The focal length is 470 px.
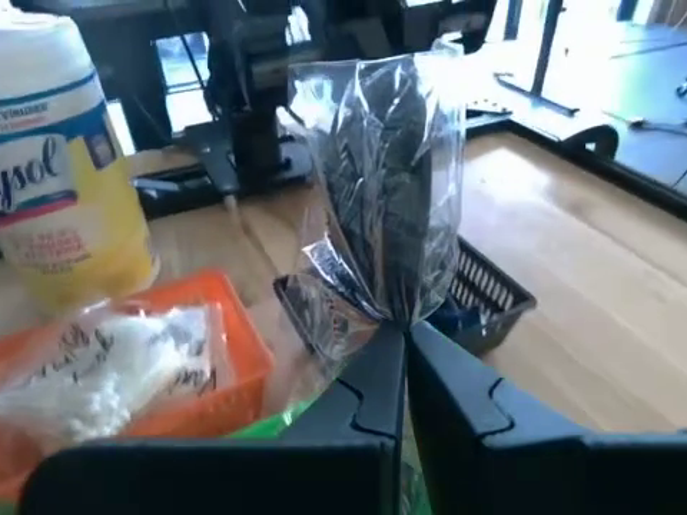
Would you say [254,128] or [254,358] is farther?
[254,128]

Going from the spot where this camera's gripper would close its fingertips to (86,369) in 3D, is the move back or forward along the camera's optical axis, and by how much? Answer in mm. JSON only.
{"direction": "forward", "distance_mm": 148}

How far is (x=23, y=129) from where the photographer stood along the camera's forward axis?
0.973 feet

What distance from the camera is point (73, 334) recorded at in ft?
0.911

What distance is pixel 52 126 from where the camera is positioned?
0.305m

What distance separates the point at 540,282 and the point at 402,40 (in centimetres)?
24.3

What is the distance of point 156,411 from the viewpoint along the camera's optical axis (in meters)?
0.252

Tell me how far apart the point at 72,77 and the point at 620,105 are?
3.478 m

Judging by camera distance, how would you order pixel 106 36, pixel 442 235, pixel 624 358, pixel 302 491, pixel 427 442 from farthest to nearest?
pixel 106 36 > pixel 624 358 > pixel 442 235 > pixel 427 442 > pixel 302 491

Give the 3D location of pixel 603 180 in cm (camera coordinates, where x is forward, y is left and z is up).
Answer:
(54.9, -31.8, 9.4)

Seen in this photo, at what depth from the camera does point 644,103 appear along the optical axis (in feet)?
9.826

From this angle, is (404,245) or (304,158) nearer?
(404,245)

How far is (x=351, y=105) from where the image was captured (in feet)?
0.382

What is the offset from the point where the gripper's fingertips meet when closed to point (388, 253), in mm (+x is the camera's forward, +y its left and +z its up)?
(2, 5, 19)

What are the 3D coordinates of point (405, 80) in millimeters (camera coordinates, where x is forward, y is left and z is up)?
(113, -15, 43)

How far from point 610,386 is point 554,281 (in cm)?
11.5

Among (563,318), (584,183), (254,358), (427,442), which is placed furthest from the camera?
(584,183)

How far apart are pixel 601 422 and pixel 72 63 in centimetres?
42.2

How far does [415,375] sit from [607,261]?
41.6 cm

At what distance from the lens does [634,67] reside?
358.3cm

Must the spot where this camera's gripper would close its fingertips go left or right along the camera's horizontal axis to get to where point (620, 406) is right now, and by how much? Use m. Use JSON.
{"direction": "right", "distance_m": 0.173}

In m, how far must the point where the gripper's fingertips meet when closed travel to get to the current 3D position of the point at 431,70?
0.064

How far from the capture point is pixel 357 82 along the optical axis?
117 mm

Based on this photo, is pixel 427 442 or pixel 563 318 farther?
pixel 563 318

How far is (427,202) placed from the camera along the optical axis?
4.30 inches

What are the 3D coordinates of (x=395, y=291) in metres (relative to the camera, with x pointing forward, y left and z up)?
(0.110, -0.013, -0.008)

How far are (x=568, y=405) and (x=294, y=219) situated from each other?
0.319 m
